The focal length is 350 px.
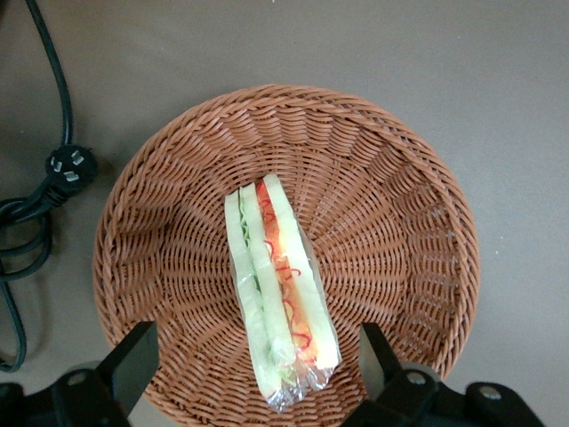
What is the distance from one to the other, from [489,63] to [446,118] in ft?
0.183

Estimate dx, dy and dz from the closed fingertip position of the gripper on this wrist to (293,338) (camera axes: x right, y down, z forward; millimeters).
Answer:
(16, 16, 34)

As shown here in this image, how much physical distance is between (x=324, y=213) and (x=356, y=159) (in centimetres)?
5.2

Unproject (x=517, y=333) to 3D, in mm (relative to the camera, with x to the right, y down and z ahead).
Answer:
(219, 109, 325)

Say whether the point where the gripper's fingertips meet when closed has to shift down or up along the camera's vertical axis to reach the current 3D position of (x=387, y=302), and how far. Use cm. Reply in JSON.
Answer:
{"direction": "down", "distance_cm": 2.1}

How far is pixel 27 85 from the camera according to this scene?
290mm

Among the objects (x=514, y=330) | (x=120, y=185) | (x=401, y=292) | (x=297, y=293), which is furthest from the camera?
(x=514, y=330)

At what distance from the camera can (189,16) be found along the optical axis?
0.282 metres

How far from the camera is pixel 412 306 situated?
0.296m

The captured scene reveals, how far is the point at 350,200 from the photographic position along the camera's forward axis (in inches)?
11.30

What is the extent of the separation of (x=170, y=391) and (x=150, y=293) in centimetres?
8.3

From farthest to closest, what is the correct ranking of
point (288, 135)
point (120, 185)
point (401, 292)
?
point (401, 292)
point (288, 135)
point (120, 185)

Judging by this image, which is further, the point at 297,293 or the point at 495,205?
the point at 495,205

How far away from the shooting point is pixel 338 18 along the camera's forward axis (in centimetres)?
28.3

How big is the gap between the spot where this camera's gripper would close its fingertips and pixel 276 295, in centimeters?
5.1

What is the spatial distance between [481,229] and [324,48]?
21.1 cm

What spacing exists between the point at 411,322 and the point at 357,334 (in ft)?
0.157

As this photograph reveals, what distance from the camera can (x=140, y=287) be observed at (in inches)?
11.31

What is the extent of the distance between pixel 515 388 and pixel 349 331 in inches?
7.08

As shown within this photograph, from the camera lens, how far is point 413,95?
11.48 inches

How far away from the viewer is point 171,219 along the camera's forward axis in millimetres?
298

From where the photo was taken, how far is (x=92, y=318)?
0.323m

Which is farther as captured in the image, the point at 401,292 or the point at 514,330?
the point at 514,330

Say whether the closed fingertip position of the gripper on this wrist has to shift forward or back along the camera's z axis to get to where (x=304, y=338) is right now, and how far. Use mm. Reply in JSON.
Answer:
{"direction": "forward", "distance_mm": 34}

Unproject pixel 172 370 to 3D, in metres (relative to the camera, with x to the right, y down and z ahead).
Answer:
(-0.098, 0.131, 0.295)

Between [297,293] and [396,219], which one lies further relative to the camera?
[396,219]

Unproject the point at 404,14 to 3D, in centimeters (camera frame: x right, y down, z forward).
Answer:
(9.6, -16.8, 28.2)
